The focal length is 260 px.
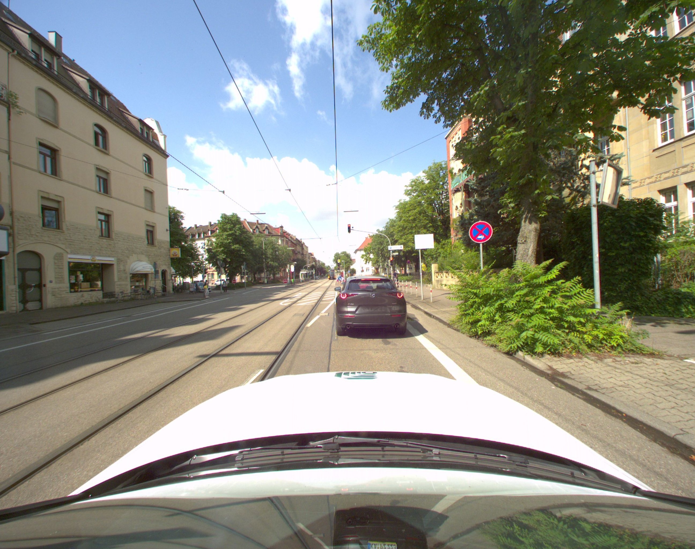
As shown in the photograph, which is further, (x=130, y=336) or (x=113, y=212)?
(x=113, y=212)

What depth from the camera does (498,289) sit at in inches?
249

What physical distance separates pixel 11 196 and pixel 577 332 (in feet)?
81.8

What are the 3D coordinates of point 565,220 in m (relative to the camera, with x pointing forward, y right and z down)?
(7.99, 6.54, -1.58)

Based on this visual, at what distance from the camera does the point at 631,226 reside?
21.9 ft

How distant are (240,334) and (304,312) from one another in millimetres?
3852

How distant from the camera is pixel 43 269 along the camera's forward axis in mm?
16266

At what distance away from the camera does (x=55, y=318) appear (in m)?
12.9

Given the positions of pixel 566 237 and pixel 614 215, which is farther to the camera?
pixel 566 237

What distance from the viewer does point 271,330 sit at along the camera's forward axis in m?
7.42

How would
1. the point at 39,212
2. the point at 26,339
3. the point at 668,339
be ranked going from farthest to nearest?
the point at 39,212 → the point at 26,339 → the point at 668,339

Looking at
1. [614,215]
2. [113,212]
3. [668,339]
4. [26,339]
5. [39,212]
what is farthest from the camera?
[113,212]

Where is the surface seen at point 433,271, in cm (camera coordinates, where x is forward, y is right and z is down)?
(2089, 650, -13)

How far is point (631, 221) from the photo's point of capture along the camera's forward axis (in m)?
6.72

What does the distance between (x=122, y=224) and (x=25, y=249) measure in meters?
7.67

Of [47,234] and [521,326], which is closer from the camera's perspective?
[521,326]

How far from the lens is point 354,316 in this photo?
6.11m

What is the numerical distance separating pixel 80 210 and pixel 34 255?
14.3ft

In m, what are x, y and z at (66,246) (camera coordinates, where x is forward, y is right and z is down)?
(17.64, -19.38, -1.80)

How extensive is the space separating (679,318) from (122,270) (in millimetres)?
31823

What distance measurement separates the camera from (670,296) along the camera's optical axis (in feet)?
22.6

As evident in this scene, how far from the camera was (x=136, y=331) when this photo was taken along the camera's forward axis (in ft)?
28.0

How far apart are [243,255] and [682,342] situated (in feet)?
158
